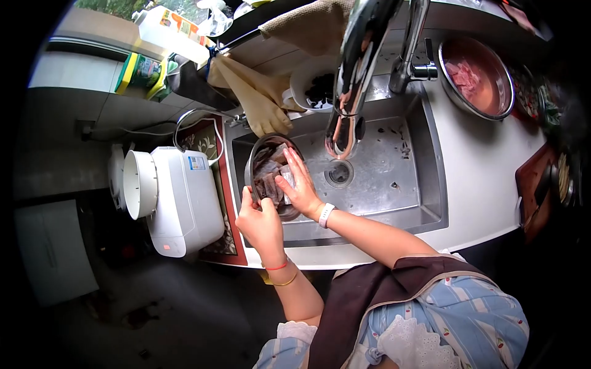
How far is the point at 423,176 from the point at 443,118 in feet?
0.835

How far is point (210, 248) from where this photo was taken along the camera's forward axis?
0.673 metres

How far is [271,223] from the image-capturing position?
30.3cm

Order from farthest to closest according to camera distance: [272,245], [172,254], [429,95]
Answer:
1. [172,254]
2. [429,95]
3. [272,245]

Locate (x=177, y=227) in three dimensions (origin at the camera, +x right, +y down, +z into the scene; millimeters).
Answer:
(-340, 122, 427)

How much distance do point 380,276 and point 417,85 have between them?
1.847ft

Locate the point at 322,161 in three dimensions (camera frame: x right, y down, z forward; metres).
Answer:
(0.076, -0.083, 0.734)

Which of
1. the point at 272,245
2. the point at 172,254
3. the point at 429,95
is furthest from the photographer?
the point at 172,254

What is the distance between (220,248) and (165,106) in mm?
559

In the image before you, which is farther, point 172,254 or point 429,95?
point 172,254

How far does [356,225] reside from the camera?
0.335 metres

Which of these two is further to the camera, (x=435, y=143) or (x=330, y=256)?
(x=330, y=256)

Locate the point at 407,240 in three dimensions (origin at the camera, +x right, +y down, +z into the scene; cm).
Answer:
(17.6, 9.6, 27.3)

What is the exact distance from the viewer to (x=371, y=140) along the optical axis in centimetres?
66.3

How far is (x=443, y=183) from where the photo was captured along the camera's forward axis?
405 millimetres

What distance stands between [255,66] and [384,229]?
1.608ft

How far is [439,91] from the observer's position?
382 mm

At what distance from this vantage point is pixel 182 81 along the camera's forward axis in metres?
0.373

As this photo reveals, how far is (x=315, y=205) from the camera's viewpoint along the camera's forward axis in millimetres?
400

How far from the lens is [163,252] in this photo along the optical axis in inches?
18.91

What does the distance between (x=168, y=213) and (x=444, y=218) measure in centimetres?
77.3

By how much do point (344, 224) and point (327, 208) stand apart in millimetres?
50
